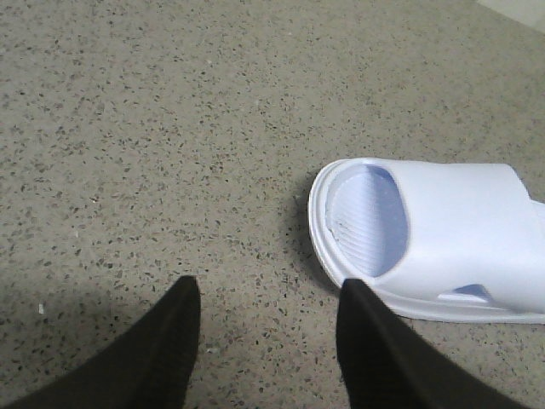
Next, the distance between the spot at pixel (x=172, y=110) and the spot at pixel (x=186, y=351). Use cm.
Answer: Just about 18.5 centimetres.
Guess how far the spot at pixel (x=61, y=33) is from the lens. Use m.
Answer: Roughly 0.256 metres from the viewpoint.
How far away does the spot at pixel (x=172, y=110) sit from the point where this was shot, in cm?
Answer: The spot at pixel (x=172, y=110) sits about 25.6 centimetres away.
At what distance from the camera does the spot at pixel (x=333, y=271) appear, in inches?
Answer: 8.3 inches or so.
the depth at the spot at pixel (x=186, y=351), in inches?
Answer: Somewhere near 3.8 inches.
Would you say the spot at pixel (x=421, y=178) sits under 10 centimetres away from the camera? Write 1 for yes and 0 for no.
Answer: 0
